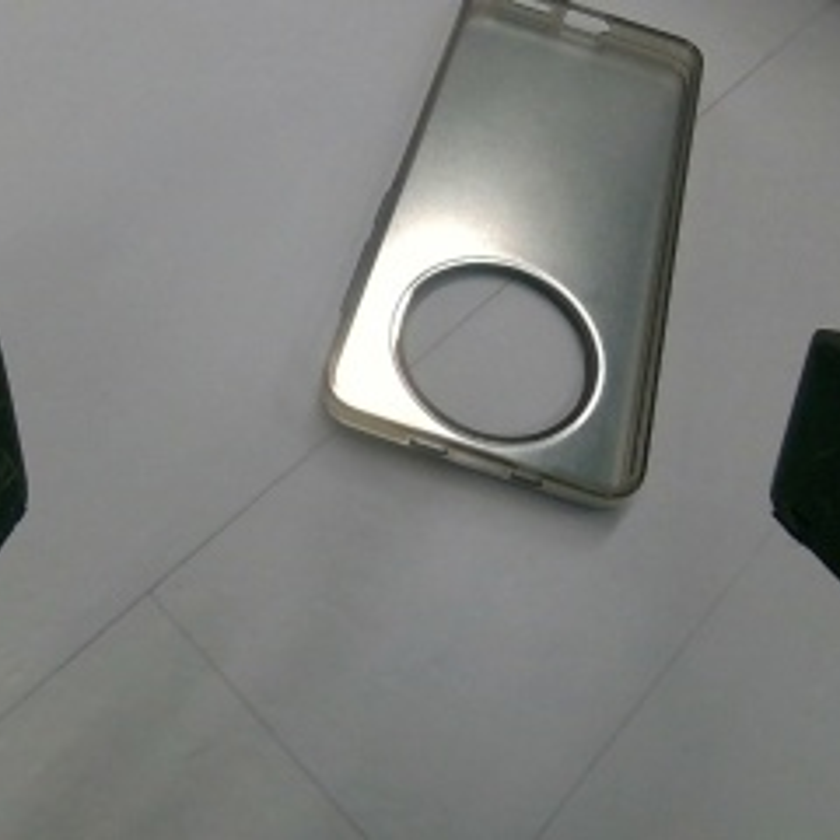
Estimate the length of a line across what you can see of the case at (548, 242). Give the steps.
True size ≈ 8.4 cm
Opposite edges: (388, 190), (671, 283)
Size in pixels = √((671 − 388)² + (283 − 190)²) = 298 px
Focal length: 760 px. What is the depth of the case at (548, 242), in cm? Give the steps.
Depth = focal length × true size ÷ size in pixels = 760 × 8.4 ÷ 298 = 21.4 cm
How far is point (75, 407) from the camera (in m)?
0.181
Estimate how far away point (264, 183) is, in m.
0.213
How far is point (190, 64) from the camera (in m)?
0.228
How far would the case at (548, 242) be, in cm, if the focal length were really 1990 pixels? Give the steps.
Depth = focal length × true size ÷ size in pixels = 1990 × 8.4 ÷ 298 = 56.1 cm
